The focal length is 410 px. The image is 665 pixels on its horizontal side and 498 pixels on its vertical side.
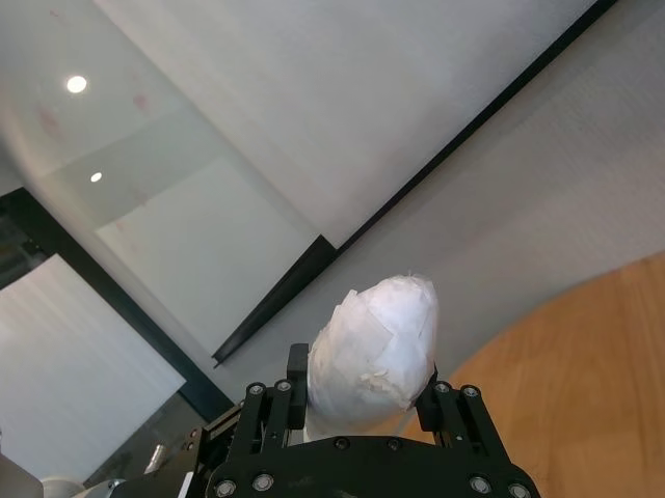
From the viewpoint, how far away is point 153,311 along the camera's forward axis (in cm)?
207.9

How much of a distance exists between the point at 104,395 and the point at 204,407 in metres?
0.49

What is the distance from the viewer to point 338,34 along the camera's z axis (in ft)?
1.65

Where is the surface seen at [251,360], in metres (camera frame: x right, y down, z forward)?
(-0.313, 0.425, 1.592)

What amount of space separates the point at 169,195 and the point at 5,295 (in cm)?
155.4

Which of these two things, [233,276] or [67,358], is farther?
[67,358]

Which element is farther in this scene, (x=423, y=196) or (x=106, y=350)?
(x=106, y=350)

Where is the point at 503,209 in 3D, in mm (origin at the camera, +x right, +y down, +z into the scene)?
(225, -56, 538)

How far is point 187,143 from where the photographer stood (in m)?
0.91

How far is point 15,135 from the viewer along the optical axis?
67.11 inches

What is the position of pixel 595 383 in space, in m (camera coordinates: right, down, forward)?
(0.243, 0.122, 0.374)

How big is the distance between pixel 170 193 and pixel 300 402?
42.88 inches

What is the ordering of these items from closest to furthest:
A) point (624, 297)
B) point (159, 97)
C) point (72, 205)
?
point (624, 297) → point (159, 97) → point (72, 205)

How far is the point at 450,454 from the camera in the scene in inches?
4.05

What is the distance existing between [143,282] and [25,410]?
82.7 centimetres

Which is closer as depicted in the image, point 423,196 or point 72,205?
point 423,196

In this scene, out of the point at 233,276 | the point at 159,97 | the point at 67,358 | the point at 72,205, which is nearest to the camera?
the point at 159,97

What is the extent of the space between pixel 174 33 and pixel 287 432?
738 mm

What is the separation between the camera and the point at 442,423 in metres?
0.13

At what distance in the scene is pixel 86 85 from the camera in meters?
1.04

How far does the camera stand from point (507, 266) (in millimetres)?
591

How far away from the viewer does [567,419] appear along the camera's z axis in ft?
1.20

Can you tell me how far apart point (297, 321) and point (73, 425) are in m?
1.54
